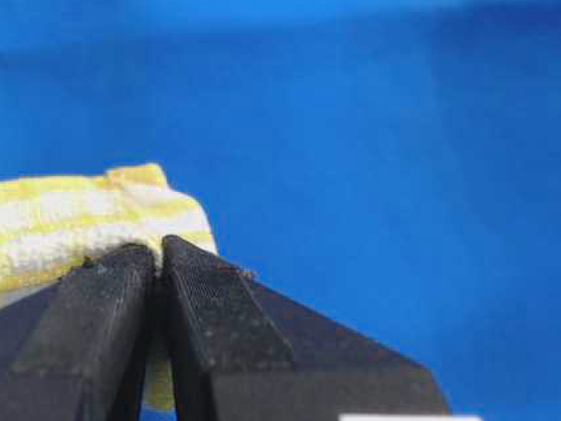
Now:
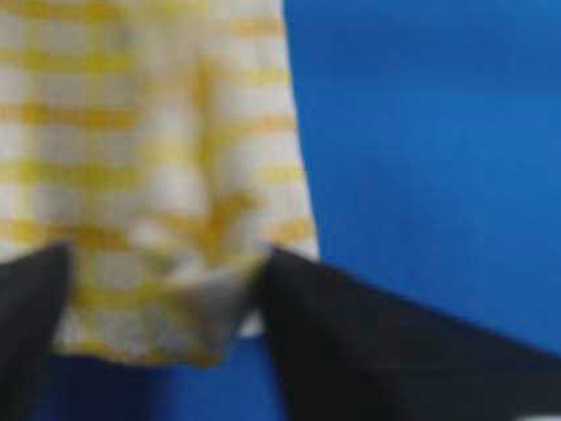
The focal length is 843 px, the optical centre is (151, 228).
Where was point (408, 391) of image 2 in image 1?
on the gripper
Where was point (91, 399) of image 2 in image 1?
out of view
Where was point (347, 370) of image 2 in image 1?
on the gripper
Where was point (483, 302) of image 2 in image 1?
out of view
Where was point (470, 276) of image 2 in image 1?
out of view
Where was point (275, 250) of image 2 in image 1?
on the gripper
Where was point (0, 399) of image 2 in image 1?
on the gripper
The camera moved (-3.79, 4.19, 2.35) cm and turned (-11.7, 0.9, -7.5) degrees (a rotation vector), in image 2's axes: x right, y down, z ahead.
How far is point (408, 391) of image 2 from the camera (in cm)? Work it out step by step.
Match in image 1: it moves with the camera, so can't triangulate
Estimated depth ≈ 9.0 cm
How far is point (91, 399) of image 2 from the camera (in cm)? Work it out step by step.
Match in image 1: out of view, so can't triangulate
Estimated depth ≈ 17.7 cm
